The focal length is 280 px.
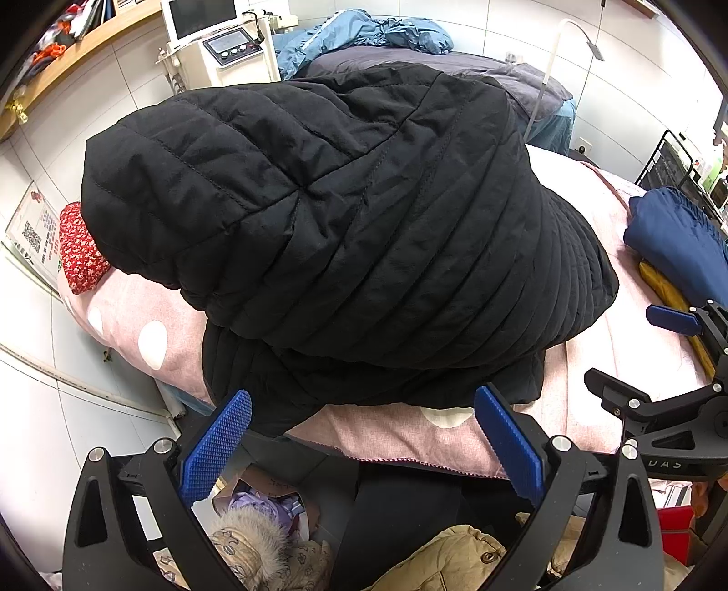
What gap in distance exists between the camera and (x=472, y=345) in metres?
0.17

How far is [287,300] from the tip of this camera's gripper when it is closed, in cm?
5.7

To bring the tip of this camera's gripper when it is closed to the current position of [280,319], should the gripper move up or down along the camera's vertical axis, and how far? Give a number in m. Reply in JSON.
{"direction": "up", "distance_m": 0.027}

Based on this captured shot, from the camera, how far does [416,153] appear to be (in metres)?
0.12

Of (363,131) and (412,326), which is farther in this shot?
(412,326)

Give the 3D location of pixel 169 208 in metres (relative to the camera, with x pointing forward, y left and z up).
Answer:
(0.089, 0.080, 0.040)

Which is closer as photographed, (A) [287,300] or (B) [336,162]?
(B) [336,162]

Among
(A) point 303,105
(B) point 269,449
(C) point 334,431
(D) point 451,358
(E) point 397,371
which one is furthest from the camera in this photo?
(B) point 269,449

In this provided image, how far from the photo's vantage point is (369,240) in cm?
12.6

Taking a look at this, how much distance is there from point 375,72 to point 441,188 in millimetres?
77

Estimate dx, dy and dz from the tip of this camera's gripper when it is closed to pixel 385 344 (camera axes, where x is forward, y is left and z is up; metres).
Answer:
(0.039, -0.013, 0.011)

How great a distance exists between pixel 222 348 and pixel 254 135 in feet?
0.78

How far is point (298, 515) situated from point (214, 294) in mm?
901

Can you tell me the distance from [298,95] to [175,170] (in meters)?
0.07

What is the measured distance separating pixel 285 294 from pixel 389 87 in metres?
0.12

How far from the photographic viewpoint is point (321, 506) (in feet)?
2.52

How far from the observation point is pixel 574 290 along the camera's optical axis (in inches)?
7.68

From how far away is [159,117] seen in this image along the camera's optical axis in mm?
75

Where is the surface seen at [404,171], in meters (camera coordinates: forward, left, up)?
(0.117, -0.019, 0.062)

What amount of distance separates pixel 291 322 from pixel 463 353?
4.50 inches

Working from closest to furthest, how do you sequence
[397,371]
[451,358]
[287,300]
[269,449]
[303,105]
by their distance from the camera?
[303,105], [287,300], [451,358], [397,371], [269,449]

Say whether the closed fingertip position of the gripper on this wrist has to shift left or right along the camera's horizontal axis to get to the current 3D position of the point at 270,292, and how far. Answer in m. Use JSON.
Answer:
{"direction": "left", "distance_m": 0.048}

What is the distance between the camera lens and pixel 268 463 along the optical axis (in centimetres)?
85.8

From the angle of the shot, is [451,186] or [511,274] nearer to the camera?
[451,186]

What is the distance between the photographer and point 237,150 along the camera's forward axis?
0.310 ft

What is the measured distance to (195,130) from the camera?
0.08 metres

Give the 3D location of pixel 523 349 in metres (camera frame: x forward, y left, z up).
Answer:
(0.198, -0.129, -0.035)
